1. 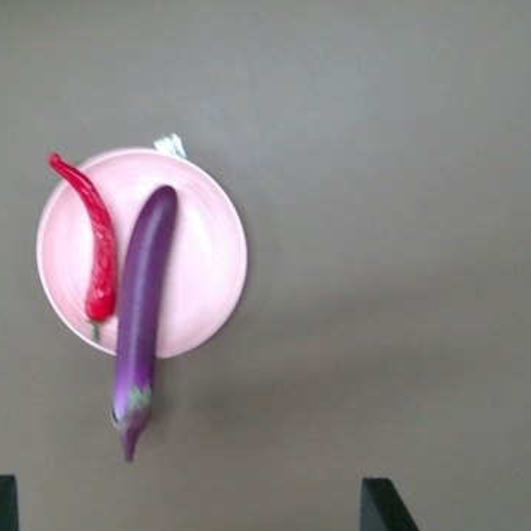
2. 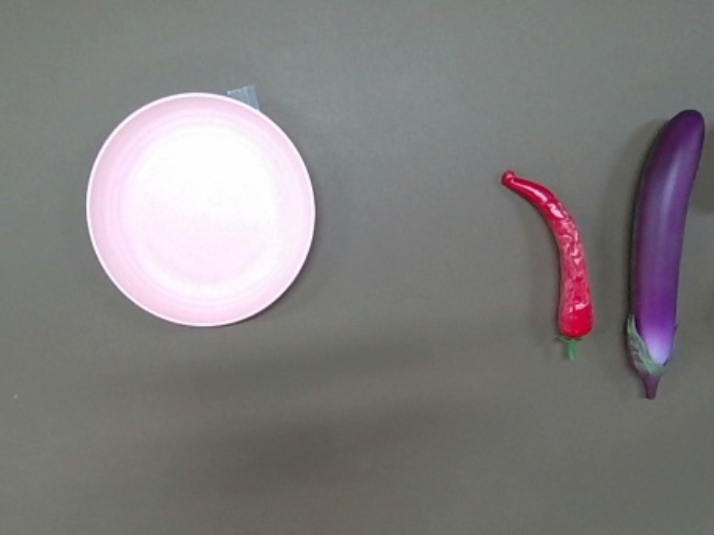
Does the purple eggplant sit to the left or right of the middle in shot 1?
Left.

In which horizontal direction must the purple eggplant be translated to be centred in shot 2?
Left.

